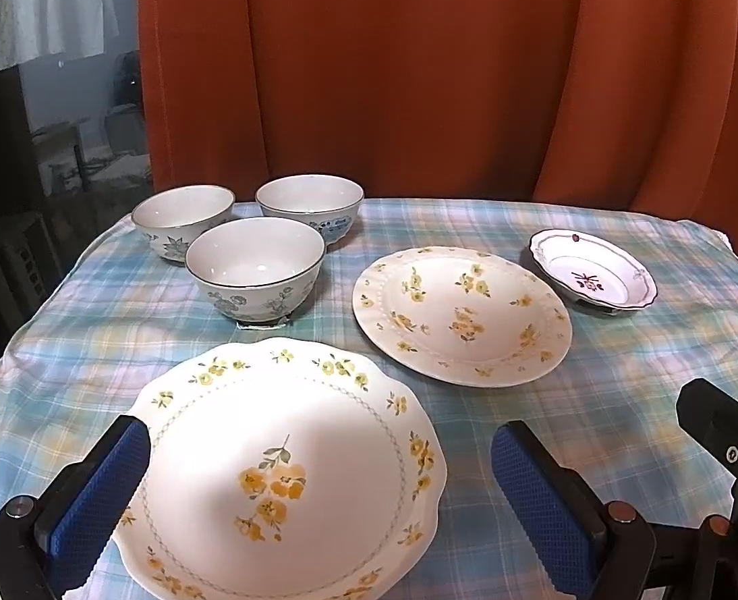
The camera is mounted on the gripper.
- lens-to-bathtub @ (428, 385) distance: not found
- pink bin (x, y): not in this picture
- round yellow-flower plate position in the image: (462, 315)
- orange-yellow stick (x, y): not found
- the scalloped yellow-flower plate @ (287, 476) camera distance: 10 inches
